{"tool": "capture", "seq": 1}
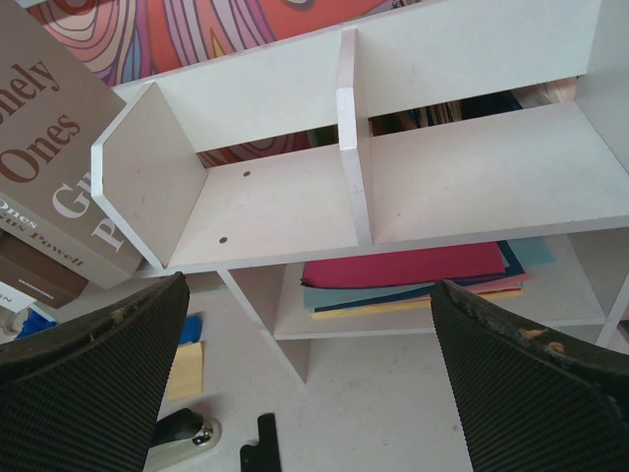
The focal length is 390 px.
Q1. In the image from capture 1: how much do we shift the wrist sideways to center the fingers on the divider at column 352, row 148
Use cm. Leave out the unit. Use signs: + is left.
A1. -2.4

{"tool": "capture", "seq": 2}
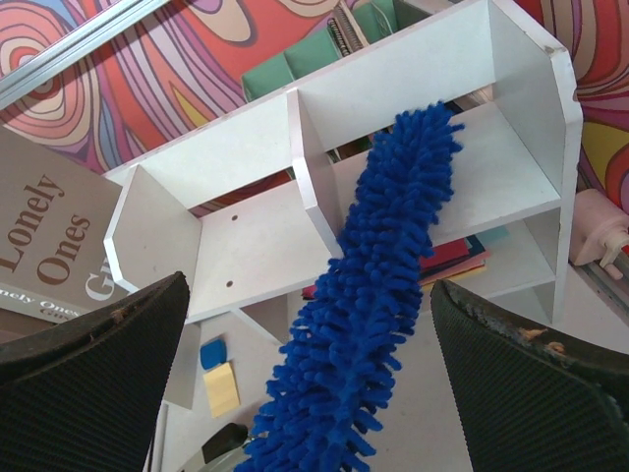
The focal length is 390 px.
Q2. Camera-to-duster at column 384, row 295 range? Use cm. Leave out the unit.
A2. 27.4

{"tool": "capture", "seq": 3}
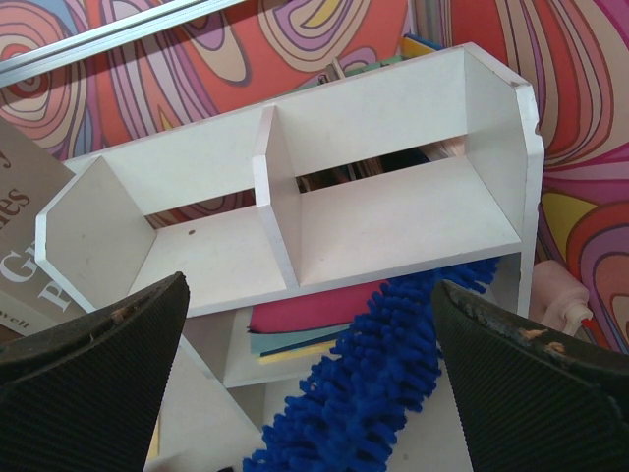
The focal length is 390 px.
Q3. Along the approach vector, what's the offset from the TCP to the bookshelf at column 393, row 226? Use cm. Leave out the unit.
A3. 16.0

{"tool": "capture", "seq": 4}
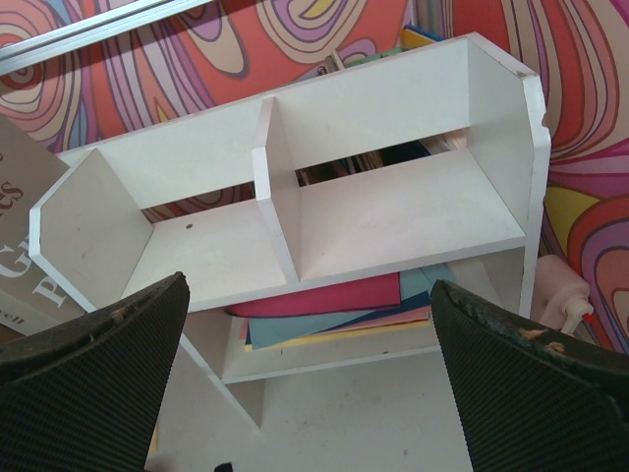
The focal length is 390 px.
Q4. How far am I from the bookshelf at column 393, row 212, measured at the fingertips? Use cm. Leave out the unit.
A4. 23.2

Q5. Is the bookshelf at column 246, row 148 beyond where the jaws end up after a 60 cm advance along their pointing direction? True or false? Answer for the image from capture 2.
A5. False.

